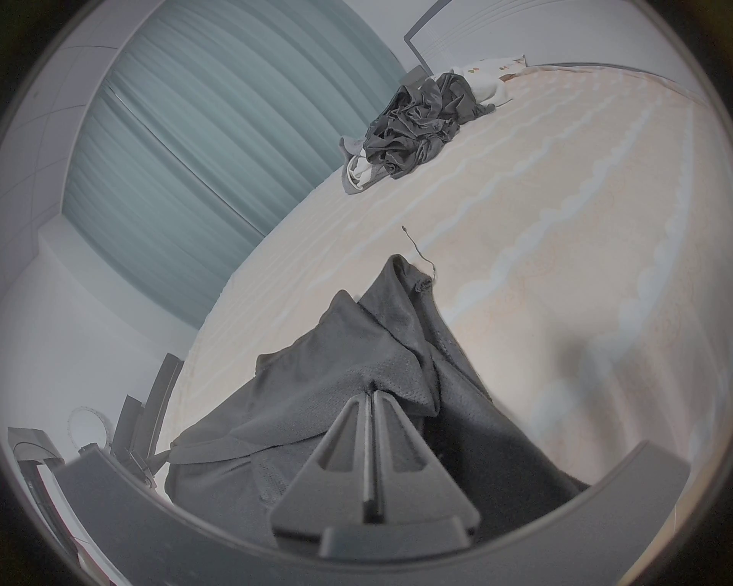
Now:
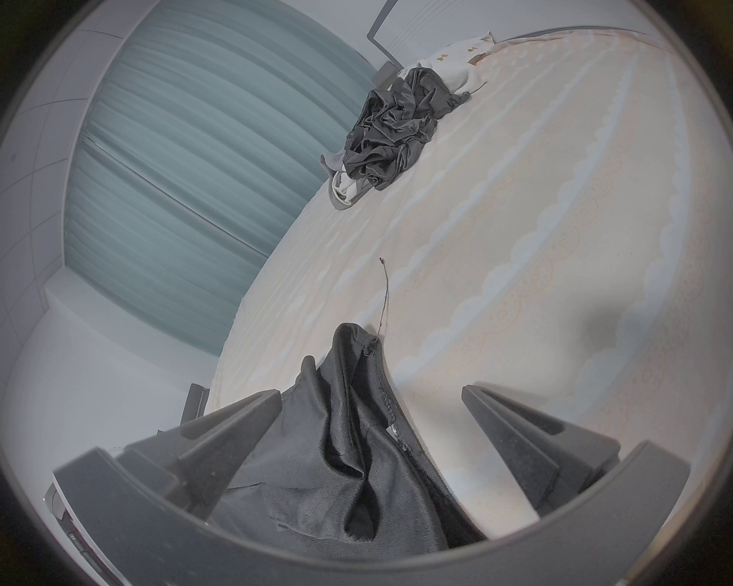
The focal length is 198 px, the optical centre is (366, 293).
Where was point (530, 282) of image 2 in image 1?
[540, 260]
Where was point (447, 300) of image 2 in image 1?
[458, 272]
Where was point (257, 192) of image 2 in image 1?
[265, 169]
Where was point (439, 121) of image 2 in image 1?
[461, 126]
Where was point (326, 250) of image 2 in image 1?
[331, 228]
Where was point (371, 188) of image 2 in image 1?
[386, 176]
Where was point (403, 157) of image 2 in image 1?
[423, 151]
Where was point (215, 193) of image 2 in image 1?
[224, 163]
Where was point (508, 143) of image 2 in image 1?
[526, 150]
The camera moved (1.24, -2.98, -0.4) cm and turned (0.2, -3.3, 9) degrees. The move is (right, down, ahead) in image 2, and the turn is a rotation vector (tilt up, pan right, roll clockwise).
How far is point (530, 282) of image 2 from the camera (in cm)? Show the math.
In image 1: (540, 260)
Lens distortion: too large to triangulate
Estimated depth ≈ 9.3 cm
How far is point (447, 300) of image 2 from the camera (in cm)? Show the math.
In image 1: (458, 272)
Lens distortion: small
With the camera's turn undone = (458, 272) rotated by (-0.2, 3.3, -9) degrees = (468, 257)
Shift in y = 257 − 300 = -43 px
Pixels from centre = 257 − 293 = -36 px
Depth = (focal length × move down − pixels from centre × move ahead) ÷ shift = (198 × (-2.98) − (-36) × (-0.4)) ÷ (-43) = (-590.04 − 14.4) ÷ (-43) = -604.44 ÷ (-43) = 14.1 cm
